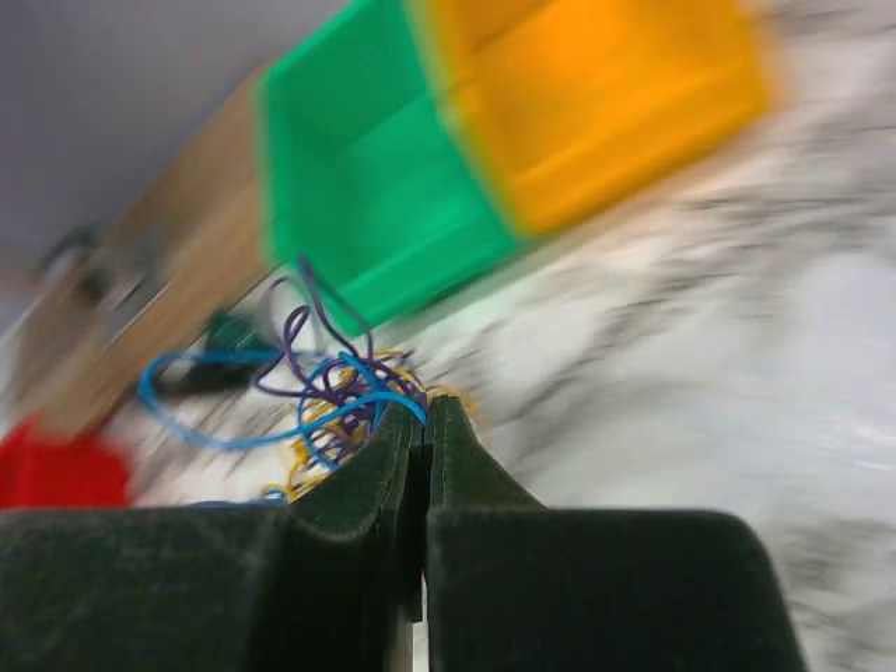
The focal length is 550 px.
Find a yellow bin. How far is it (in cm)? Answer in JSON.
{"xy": [577, 98], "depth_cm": 31.2}
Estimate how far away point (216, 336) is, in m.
0.380
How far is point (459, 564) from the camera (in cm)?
3.2
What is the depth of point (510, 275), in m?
0.304
